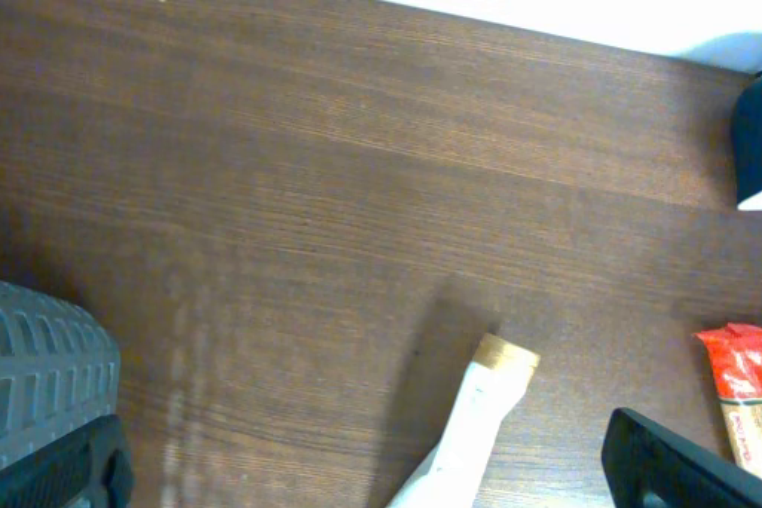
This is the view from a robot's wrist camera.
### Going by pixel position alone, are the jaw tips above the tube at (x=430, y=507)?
Yes

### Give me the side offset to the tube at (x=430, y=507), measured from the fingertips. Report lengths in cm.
Right 5.1 cm

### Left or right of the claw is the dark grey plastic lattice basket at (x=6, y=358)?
Left

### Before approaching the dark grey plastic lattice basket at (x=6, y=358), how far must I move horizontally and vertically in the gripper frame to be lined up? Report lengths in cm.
Left 18.1 cm, then down 7.3 cm

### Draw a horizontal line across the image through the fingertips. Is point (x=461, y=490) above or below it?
Below

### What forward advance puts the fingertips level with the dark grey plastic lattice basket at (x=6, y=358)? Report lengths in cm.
12.3 cm

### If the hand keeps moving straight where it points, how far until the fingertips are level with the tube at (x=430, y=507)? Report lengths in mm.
206 mm

